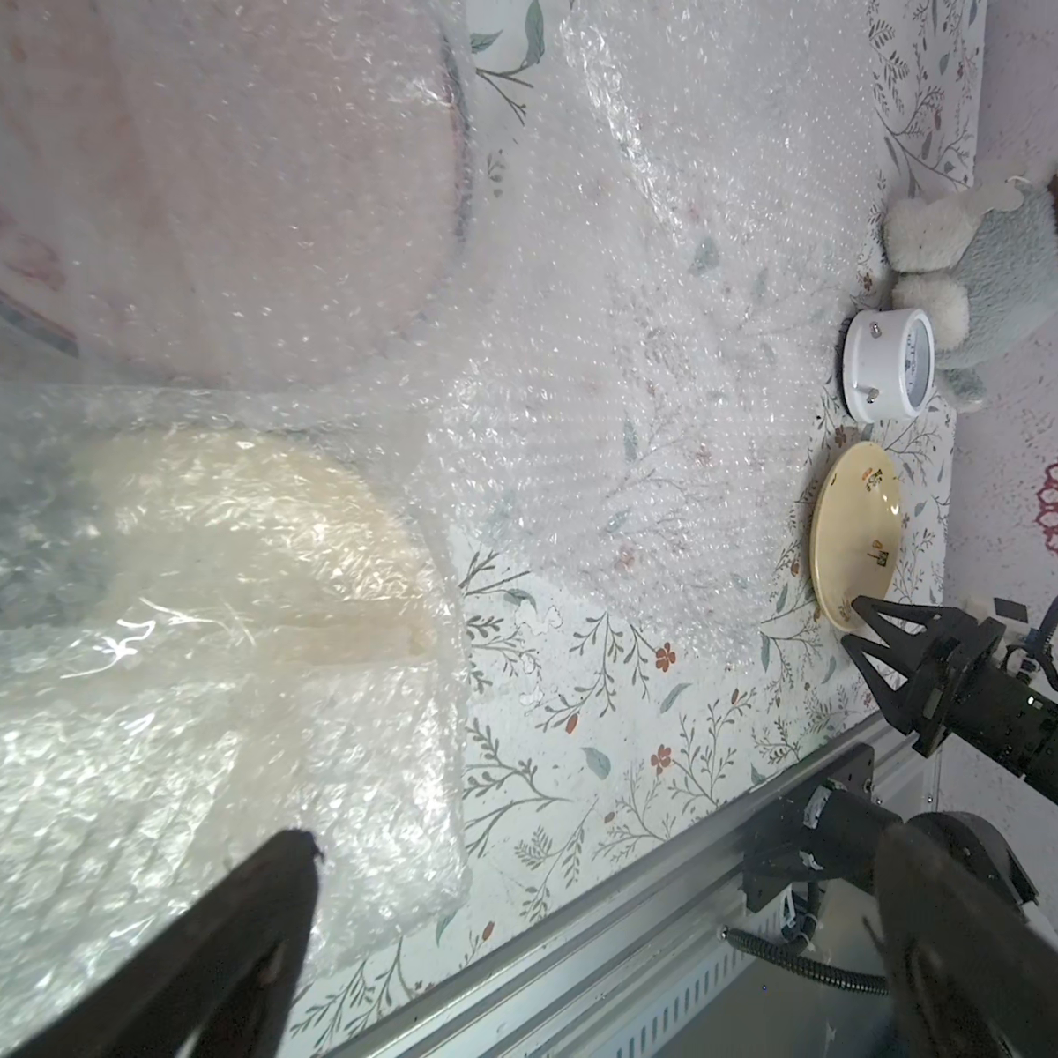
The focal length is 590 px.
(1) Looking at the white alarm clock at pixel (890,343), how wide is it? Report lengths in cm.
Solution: 7.5 cm
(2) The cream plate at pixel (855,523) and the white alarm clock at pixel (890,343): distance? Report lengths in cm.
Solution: roughly 13.7 cm
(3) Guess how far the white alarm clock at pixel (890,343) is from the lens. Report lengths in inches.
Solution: Maybe 18.1 in.
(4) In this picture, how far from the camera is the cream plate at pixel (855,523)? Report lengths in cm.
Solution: Roughly 49.6 cm from the viewpoint.
